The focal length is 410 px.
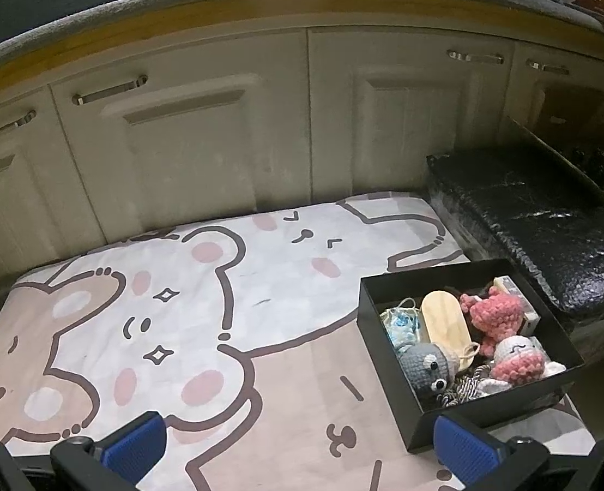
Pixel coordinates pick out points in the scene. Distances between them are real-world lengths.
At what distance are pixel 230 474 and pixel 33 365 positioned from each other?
0.918 feet

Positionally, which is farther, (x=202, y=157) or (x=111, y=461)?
(x=202, y=157)

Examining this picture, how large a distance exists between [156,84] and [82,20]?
0.418 ft

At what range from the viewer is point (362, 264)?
1.566 ft

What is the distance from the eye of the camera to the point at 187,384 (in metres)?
0.37

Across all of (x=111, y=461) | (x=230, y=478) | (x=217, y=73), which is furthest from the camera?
(x=217, y=73)

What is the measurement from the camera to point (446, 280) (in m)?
0.39

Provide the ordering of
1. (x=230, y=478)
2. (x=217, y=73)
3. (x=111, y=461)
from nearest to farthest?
1. (x=111, y=461)
2. (x=230, y=478)
3. (x=217, y=73)

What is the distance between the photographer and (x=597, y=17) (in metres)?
0.36

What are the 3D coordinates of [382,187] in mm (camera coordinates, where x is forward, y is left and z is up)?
(580, -115, 85)

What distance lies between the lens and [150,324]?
429 millimetres

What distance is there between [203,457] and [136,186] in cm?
34.4

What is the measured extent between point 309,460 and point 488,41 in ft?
1.68

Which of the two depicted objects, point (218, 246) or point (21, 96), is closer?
point (21, 96)

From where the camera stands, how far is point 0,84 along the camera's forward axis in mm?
340

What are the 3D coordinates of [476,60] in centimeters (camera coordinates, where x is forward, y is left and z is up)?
(45.2, -21.7, 24.5)

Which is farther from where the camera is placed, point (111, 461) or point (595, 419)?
point (595, 419)

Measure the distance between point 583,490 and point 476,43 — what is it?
51.4 cm

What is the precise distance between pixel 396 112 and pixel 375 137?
0.04 metres

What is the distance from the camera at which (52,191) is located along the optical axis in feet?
1.53

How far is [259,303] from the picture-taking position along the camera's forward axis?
443 mm

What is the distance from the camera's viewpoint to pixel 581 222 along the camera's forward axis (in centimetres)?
41.3

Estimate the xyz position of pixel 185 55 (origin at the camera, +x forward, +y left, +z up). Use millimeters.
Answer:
(403, 126, 212)
